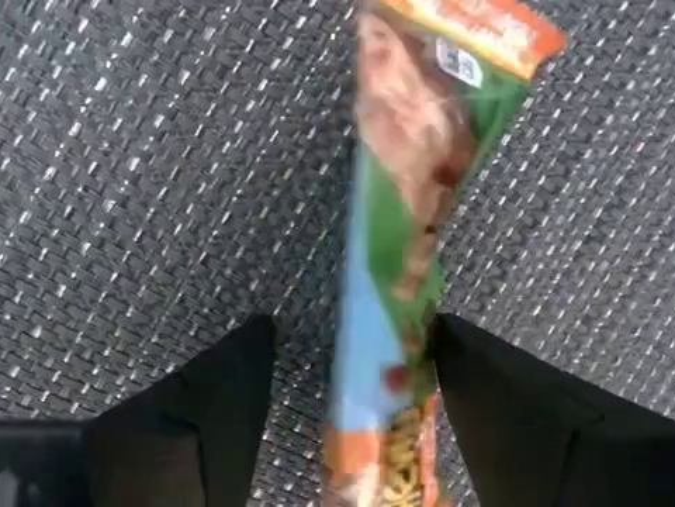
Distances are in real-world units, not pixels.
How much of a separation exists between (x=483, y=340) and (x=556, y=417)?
28 mm

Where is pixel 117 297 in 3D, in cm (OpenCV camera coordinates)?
(-4.9, 1.0, 9.9)

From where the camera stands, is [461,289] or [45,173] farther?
[461,289]

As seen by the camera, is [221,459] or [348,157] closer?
[221,459]

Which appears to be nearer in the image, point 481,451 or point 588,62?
point 481,451

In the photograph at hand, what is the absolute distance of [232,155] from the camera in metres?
0.099

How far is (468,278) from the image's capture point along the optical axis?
0.395 feet

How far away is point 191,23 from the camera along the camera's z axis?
9.2 cm

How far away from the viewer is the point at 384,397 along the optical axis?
99 mm

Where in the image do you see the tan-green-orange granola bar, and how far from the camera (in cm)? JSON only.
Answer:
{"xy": [404, 268], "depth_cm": 9.5}

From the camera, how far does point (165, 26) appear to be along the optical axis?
9.1cm

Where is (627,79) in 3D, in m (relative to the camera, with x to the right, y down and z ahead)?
(0.074, -0.045, 0.120)

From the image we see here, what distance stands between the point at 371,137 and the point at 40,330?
82mm

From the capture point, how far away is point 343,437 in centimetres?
10.0

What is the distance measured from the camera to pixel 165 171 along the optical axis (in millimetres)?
96

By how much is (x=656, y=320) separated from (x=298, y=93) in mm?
124

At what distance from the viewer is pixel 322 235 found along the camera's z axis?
0.354 ft
